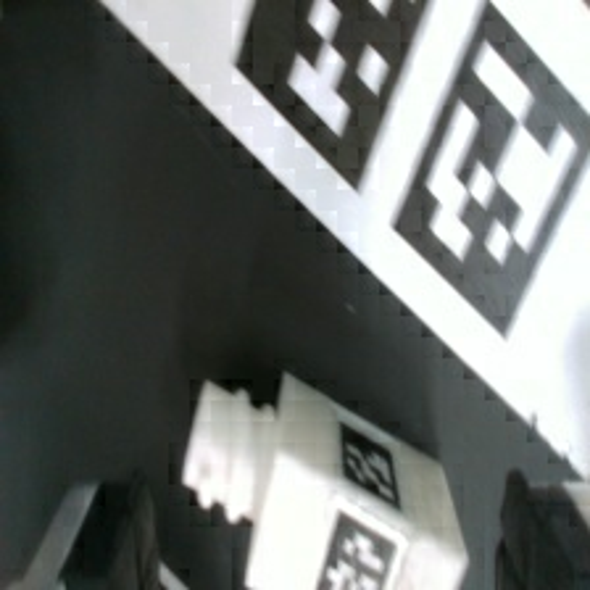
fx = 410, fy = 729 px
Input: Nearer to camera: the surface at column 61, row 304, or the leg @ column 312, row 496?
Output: The leg @ column 312, row 496.
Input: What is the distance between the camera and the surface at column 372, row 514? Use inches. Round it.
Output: 5 inches.
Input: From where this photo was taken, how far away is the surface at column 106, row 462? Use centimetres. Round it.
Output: 16 centimetres.
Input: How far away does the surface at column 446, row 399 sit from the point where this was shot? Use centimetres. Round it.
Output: 15 centimetres.
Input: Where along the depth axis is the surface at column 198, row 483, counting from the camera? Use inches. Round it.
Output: 5 inches.
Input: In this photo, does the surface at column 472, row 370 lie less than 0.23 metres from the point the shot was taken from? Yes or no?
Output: Yes.
